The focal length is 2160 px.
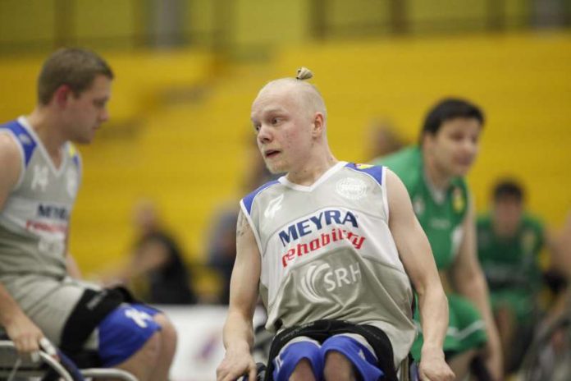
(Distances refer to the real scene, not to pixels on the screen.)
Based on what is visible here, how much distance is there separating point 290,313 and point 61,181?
2.28m

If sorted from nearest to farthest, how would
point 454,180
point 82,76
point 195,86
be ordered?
1. point 82,76
2. point 454,180
3. point 195,86

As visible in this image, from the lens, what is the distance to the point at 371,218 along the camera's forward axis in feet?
22.2

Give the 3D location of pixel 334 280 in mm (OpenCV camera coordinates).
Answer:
(150, 277, 6672)

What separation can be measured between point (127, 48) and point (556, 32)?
789cm

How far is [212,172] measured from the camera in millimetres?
27453

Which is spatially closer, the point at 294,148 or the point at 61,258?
the point at 294,148

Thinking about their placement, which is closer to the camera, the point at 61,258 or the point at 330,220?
the point at 330,220

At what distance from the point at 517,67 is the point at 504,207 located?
1020cm

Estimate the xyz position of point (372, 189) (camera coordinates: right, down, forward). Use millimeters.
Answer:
(275, -4, 6883)

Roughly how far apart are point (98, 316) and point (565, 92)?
17.2 m

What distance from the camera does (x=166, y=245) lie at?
18.8m

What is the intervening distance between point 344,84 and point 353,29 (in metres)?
3.36

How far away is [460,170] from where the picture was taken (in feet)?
31.8

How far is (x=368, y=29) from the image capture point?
101 ft

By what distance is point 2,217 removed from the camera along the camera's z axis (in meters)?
8.42

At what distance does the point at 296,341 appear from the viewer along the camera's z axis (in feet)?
21.0

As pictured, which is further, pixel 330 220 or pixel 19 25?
pixel 19 25

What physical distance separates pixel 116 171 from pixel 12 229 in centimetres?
2073

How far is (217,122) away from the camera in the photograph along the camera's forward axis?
28.8 m

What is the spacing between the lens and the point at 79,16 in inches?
1329

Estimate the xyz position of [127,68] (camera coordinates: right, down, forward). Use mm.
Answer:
(-2273, -1753, 31141)

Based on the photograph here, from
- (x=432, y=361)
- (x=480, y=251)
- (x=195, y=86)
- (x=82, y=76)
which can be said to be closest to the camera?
(x=432, y=361)
